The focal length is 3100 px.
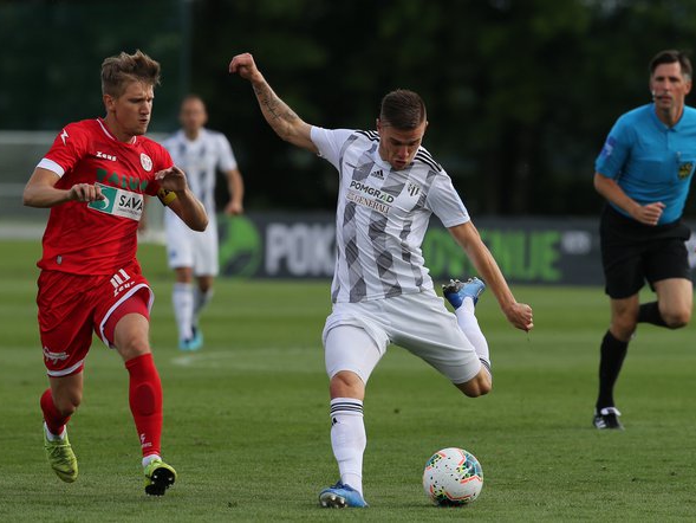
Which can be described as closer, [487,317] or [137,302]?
[137,302]

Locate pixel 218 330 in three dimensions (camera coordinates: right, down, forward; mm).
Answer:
(-1543, 820, 36755)

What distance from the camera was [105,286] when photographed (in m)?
15.6

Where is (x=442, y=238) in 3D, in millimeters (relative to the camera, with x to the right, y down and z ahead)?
(1650, -402, 54027)

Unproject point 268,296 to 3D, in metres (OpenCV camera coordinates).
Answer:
(-1.24, 0.55, 48.47)

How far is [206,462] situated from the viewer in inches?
694

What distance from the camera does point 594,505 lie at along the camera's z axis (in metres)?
14.7

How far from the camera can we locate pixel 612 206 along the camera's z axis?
2115 cm

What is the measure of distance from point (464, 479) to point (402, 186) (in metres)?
1.59

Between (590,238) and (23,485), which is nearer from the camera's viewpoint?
(23,485)

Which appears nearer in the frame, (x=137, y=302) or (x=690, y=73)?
(x=137, y=302)

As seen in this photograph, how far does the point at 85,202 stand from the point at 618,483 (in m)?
3.15

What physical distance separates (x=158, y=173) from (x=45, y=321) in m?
0.96

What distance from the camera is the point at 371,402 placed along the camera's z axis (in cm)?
2353

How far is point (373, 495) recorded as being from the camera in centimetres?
1530

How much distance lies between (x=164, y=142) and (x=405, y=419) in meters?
12.4

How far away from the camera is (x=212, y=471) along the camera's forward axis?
16.9m

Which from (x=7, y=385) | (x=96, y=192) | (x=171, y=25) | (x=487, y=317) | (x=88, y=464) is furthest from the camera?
(x=171, y=25)

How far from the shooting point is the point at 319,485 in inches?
629

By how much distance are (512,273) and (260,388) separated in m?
29.4

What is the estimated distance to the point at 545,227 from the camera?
178 ft

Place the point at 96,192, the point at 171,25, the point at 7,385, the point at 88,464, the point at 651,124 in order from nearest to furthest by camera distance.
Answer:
the point at 96,192
the point at 88,464
the point at 651,124
the point at 7,385
the point at 171,25

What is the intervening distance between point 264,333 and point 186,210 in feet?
66.7
